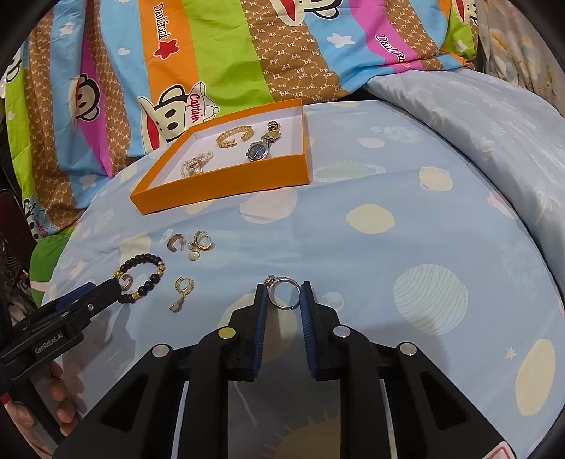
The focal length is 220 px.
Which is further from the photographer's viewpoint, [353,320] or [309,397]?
[353,320]

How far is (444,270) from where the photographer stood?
110 millimetres

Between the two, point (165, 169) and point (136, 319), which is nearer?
point (136, 319)

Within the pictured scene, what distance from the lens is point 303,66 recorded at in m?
0.377

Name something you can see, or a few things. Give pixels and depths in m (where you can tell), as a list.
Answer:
- orange box (226,184): 0.196 m
- gold bangle (235,136)
- bed (406,254): 0.125 m
- watch (260,150): 0.227 m
- silver ring (283,292)

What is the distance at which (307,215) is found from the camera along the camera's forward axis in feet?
0.547

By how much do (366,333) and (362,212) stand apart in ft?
0.294

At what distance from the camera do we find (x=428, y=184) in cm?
15.9

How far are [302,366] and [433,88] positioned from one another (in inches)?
17.20

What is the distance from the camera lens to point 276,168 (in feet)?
0.593

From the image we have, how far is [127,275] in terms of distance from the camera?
0.568 ft

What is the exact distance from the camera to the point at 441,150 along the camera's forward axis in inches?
7.37

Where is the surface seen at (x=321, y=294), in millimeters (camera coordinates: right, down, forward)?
(22, 33, 123)

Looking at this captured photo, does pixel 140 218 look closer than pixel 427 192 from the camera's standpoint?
No

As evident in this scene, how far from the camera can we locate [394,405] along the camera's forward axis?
51 mm

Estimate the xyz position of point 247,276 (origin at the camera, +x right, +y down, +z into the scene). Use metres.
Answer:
(-0.024, 0.026, 0.143)

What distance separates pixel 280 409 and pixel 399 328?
0.246 feet

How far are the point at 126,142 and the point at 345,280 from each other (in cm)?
62.8
